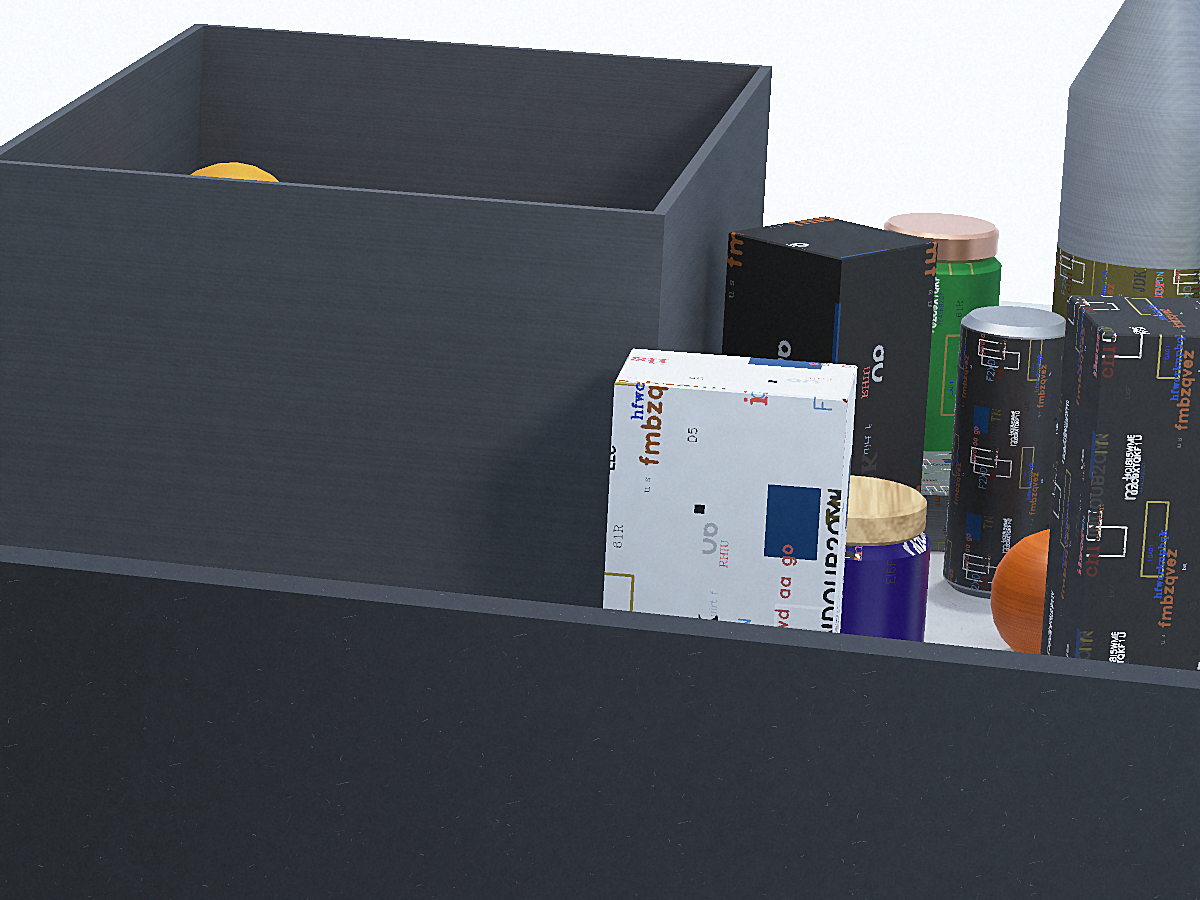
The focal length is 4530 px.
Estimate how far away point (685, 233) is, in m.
1.992
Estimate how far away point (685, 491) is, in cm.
185.9
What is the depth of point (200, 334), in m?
1.958
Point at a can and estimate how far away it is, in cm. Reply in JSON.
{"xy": [1001, 439], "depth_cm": 214.3}
